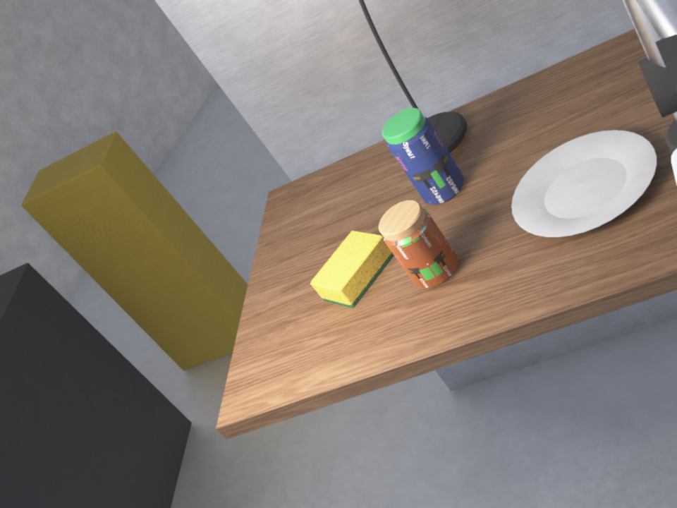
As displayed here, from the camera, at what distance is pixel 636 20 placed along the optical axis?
1132 millimetres

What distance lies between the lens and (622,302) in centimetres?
115.3

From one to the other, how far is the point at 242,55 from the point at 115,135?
3.010 feet

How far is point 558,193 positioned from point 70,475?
1.436 m

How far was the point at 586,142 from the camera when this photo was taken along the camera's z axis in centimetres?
135.3

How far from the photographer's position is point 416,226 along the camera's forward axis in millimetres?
1270

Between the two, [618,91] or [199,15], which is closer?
[618,91]

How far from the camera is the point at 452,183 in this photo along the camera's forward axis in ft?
4.717

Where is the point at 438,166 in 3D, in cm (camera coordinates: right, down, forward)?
(14.6, -12.7, 141.7)

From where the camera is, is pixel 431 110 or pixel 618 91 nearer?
pixel 618 91

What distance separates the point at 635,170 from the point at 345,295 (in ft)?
1.400

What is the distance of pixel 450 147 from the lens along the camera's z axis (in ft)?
5.044

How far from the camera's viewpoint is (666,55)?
39.96 inches

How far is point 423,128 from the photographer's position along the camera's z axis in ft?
4.568

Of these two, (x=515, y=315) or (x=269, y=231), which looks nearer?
(x=515, y=315)

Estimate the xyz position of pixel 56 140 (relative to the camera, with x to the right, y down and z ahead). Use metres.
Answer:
(-1.090, -0.438, 3.768)

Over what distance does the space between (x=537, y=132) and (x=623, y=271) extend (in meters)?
0.361
